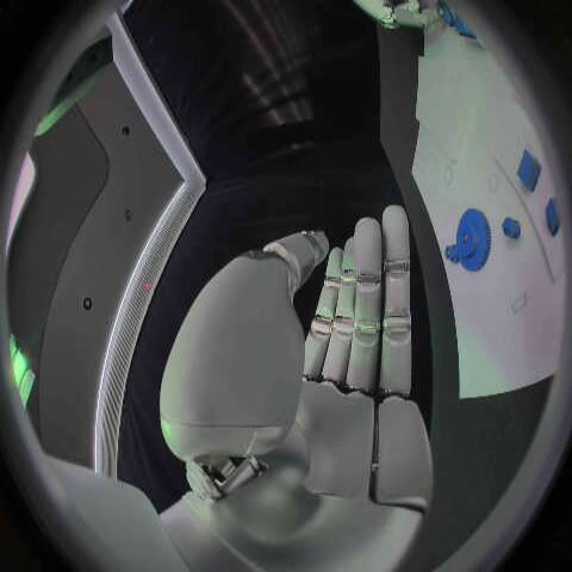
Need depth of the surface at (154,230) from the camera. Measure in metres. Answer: Somewhere near 1.15 metres.
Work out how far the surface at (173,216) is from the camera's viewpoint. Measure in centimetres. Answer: 128 centimetres.
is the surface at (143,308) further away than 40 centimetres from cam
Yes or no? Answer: yes
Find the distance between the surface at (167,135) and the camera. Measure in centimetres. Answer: 119 centimetres, roughly.
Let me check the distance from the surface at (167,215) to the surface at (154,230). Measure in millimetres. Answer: Best guess: 176 millimetres.
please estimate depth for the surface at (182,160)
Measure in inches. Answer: It's about 54 inches away.
